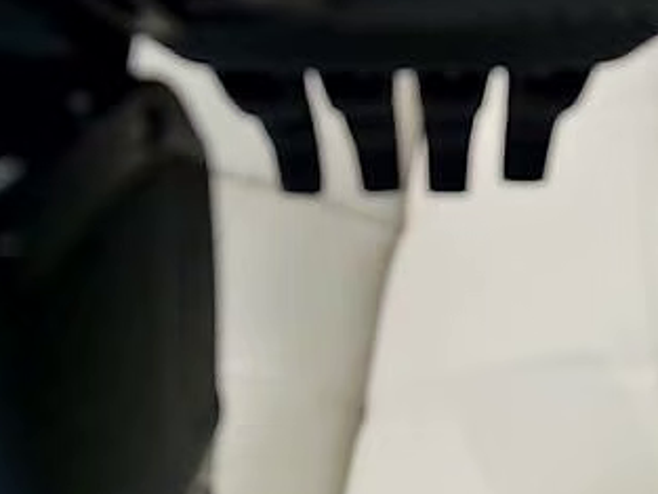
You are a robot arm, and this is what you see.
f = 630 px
1. From where this photo was taken, how far away is the point at (356, 261) (metres)? Just the number.
0.551
2. From where this photo was taken, how far away is the point at (495, 431) (metres)? Just the number.
0.381
3. From where this photo was taken, how far away is the point at (160, 404) (metres)? Just the number.
0.081
